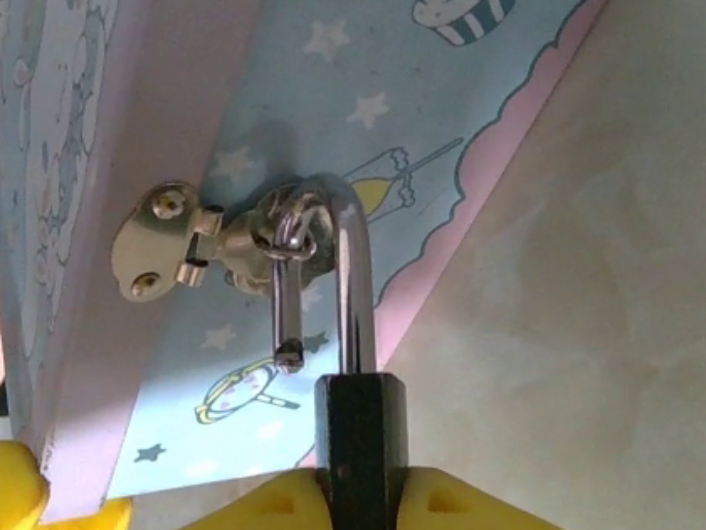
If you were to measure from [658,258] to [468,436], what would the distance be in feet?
0.179

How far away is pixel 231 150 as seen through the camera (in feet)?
0.316

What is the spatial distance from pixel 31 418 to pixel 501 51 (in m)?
0.116

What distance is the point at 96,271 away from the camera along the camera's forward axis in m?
0.102

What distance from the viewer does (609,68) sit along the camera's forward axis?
0.110m

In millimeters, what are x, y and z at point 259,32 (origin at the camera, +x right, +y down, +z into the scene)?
(-12, -30, 86)

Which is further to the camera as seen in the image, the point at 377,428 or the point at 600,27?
the point at 600,27

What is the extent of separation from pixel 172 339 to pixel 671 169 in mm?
87

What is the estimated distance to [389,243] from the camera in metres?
0.127

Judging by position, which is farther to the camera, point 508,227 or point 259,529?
point 508,227

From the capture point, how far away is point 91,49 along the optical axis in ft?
0.314

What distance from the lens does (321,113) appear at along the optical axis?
0.325 feet

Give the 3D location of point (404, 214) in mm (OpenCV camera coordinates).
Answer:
(10, -9, 123)

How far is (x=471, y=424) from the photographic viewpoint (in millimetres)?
135

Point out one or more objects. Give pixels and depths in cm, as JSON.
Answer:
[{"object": "padlock", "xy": [357, 413], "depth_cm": 8.5}]

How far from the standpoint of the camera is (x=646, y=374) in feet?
0.340

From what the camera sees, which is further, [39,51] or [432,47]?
[39,51]

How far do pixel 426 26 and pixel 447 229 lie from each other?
47mm
